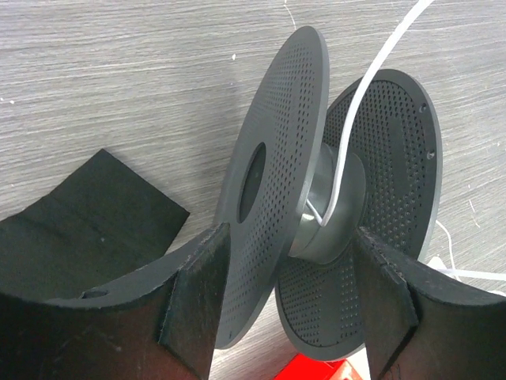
- right shift needed to reach the matt black perforated plastic spool seen at column 394, row 140?
[A] Yes
[B] No
- A
- How far must I push the gripper forward so the fingertips line up with the matt black perforated plastic spool seen at column 394, row 140?
[A] 0.119 metres
[B] 0.061 metres
[C] 0.031 metres
- B
